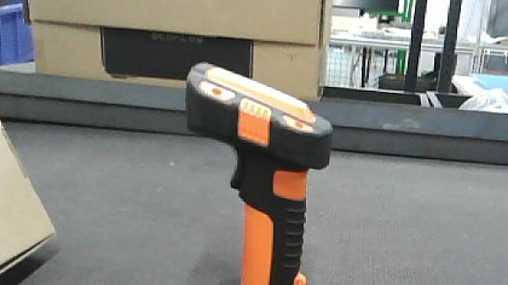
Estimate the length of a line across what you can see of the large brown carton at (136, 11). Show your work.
Real span ~ 47.9 cm
Endpoints: (27, 1), (329, 29)
Span in pixels = sqrt((329 - 27)**2 + (29 - 1)**2) = 303 px
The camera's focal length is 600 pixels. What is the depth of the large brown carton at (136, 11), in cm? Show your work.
Distance = focal length * real span / span in pixels = 600 * 47.9 / 303 = 94.9 cm
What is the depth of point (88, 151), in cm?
85.2
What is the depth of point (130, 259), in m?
0.53
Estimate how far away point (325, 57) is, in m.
1.03
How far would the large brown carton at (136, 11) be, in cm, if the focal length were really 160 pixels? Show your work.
Distance = focal length * real span / span in pixels = 160 * 47.9 / 303 = 25.3 cm
